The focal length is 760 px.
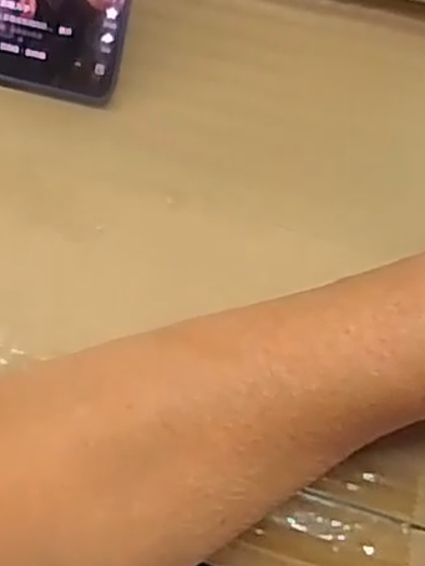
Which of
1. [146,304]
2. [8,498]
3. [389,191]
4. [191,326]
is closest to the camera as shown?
[8,498]

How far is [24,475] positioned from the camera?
251 millimetres

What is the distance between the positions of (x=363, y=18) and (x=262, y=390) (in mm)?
240

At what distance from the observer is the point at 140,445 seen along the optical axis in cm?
25.5

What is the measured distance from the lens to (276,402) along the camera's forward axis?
0.851ft

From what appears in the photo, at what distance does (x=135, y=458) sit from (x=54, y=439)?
0.028m

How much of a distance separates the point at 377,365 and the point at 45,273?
14.7cm

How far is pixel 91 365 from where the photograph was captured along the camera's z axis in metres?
0.272

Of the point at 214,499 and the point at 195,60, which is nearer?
the point at 214,499

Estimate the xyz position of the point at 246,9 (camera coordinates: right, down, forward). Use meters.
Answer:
(0.018, -0.145, 0.391)

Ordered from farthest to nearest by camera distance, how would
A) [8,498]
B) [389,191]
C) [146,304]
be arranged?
[389,191] > [146,304] > [8,498]

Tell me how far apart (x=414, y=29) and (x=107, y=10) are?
175 millimetres

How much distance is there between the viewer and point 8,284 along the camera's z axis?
327mm

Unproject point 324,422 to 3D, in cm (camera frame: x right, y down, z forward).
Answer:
(3.6, 4.5, 26.3)

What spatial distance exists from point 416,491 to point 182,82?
20.9 centimetres

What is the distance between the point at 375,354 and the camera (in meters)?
0.263

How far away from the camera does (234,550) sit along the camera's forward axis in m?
0.311

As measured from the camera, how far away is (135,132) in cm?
35.8

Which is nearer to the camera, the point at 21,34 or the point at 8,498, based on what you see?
the point at 8,498

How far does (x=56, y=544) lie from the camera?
248 millimetres

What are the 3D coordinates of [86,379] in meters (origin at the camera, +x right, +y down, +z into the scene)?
(-0.044, 0.033, 0.267)

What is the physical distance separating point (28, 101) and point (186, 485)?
200 millimetres
